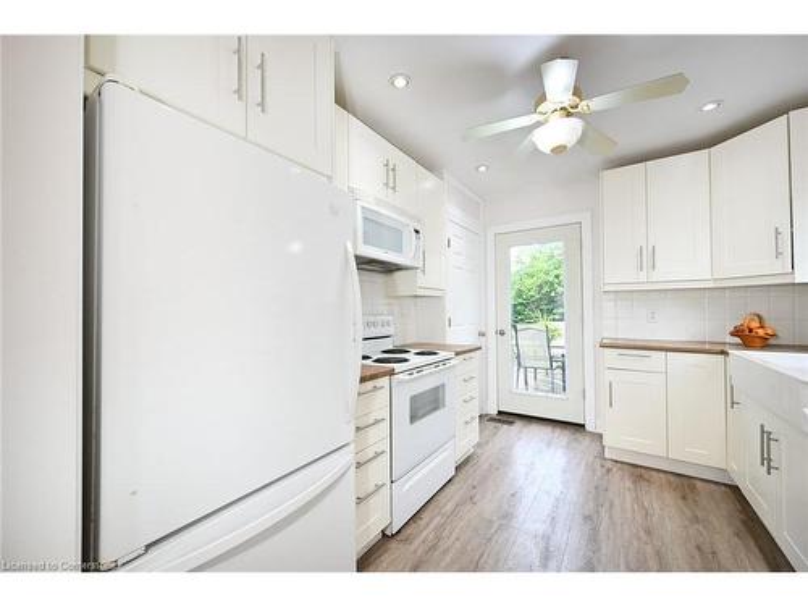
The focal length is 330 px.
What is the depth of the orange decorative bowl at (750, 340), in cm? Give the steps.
Edge pixels: (729, 334), (770, 341)
Physical span ~ 27.3 cm
Span in pixels = sqrt((770 - 729)**2 + (341 - 334)**2) = 42 px
Distance from the camera = focal length * physical span / span in pixels = 330 * 27.3 / 42 = 214.5 cm
